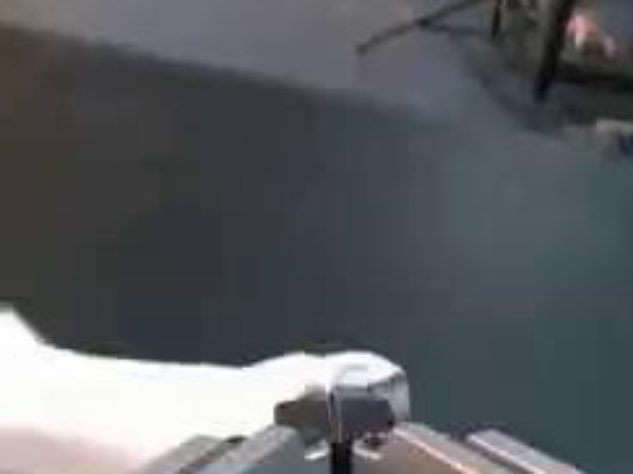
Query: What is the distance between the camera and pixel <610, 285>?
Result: 41.5 centimetres
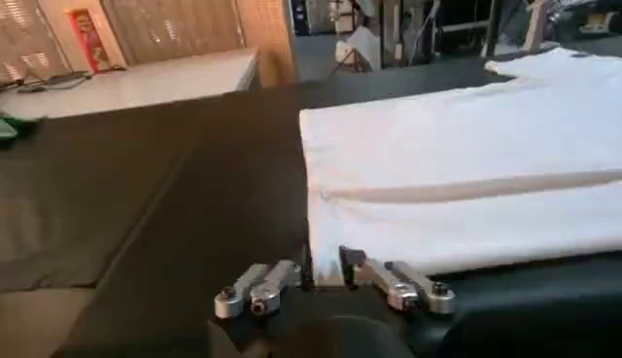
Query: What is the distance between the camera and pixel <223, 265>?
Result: 28.6 centimetres
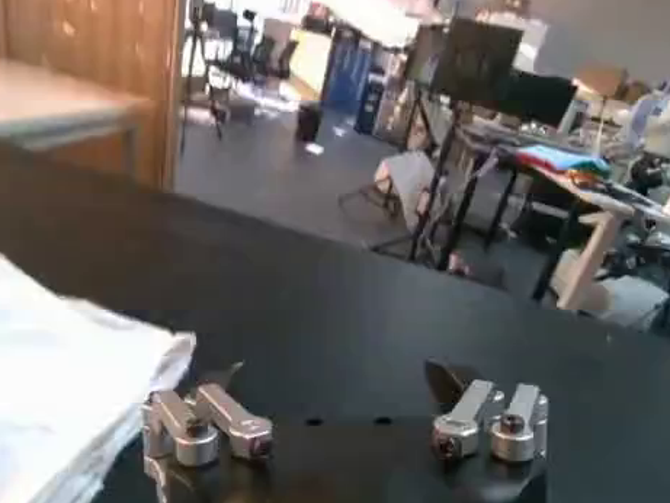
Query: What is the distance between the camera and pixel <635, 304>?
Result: 259.5 centimetres
